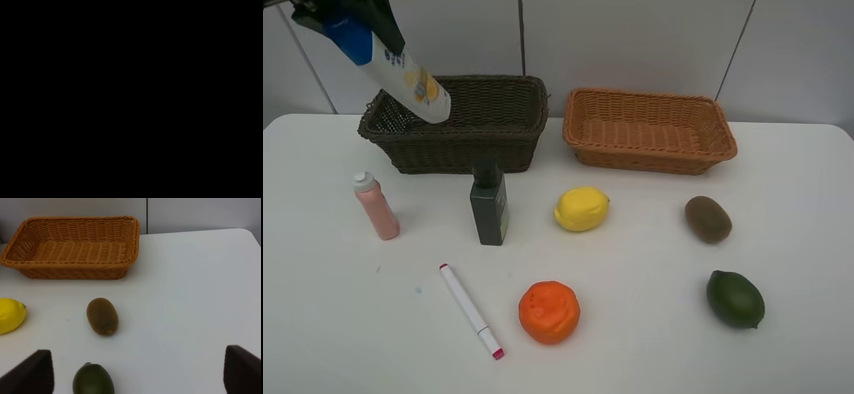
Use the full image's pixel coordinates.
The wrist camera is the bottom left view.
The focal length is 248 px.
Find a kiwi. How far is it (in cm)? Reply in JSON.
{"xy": [102, 316], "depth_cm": 42.1}
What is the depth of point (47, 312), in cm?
48.7
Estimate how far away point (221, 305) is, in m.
0.49
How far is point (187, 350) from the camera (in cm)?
42.4
